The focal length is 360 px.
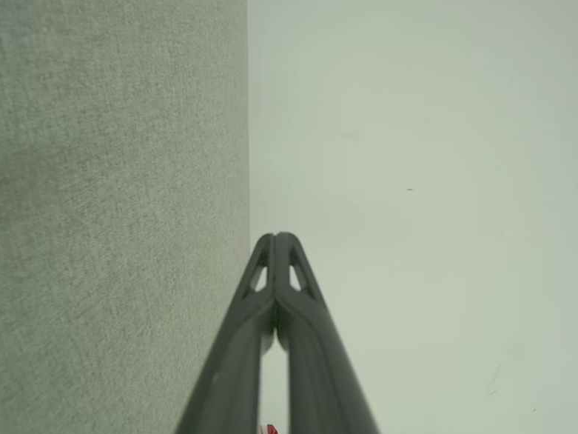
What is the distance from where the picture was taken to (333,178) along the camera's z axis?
1.637 feet

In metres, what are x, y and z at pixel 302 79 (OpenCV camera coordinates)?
(0.016, -0.178, 0.476)

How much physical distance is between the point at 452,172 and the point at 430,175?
27 millimetres

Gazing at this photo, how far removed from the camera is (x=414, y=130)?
1.525 ft

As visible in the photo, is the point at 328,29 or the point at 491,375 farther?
the point at 491,375

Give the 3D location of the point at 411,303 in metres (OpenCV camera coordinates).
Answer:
(0.180, 0.128, 0.532)

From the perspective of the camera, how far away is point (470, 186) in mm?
473

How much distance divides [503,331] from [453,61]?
0.379 m

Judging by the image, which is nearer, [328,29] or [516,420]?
[328,29]

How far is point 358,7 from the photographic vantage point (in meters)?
0.445

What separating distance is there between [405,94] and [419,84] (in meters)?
0.019

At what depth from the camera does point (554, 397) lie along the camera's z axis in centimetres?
54.4

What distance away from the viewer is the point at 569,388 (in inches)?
21.18

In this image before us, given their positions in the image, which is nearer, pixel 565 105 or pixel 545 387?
pixel 565 105

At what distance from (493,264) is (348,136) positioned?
0.864 feet

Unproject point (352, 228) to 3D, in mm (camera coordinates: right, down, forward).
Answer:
(89, 17, 515)

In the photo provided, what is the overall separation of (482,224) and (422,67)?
0.217 meters

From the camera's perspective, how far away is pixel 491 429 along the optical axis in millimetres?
566

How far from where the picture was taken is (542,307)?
0.510 metres

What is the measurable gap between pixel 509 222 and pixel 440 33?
10.02 inches

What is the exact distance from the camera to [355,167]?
488 mm
